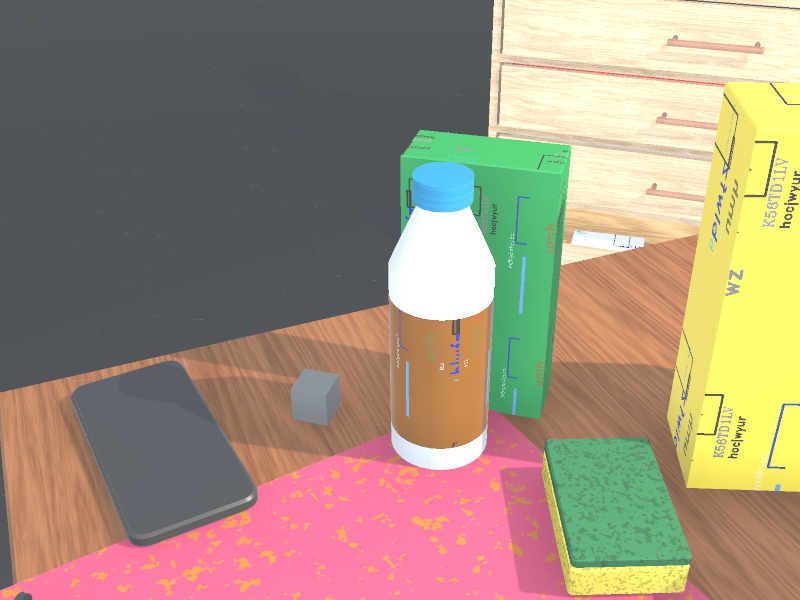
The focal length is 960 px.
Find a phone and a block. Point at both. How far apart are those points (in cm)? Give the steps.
Phone: pixel (161, 452), depth ≈ 52.9 cm
Block: pixel (315, 396), depth ≈ 55.4 cm
Offset in the image plane ≈ 8.7 cm
Depth offset = 55.4 - 52.9 = 2.5 cm
Straight-line distance = √(offset in the image plane² + depth offset²) = √(8.7² + 2.5²) = 9.1 cm
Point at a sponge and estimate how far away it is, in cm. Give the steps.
Pixel: (613, 517)
Edge pixels: (554, 529), (672, 503)
Span in the image = √((672 - 554)² + (529 - 503)²) = 121 px
True span ≈ 5.9 cm
Distance from the camera = focal length · true span / span in the image = 960 · 5.9 / 121 = 46.8 cm
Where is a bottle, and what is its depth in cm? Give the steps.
Pixel: (440, 323)
Edge pixels: (389, 316), (492, 316)
Span in the image = 492 - 389 = 103 px
True span ≈ 5.2 cm
Distance from the camera = focal length · true span / span in the image = 960 · 5.2 / 103 = 48.5 cm
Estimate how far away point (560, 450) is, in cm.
50.2
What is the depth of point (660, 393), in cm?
58.6
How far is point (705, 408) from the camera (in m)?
0.486
